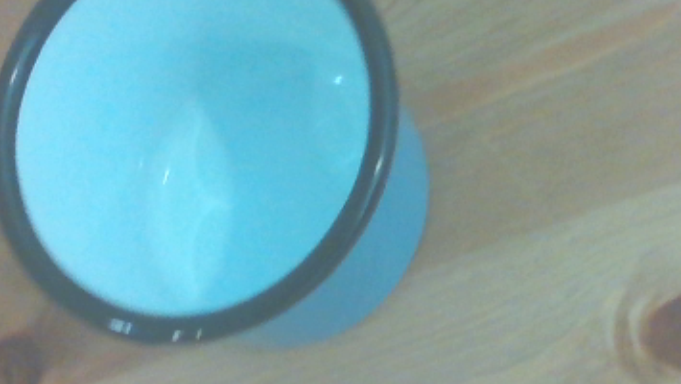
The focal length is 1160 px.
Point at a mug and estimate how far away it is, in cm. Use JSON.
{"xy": [206, 156], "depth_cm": 31.9}
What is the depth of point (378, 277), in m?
0.29
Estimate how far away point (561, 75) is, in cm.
31.2
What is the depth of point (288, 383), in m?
0.31
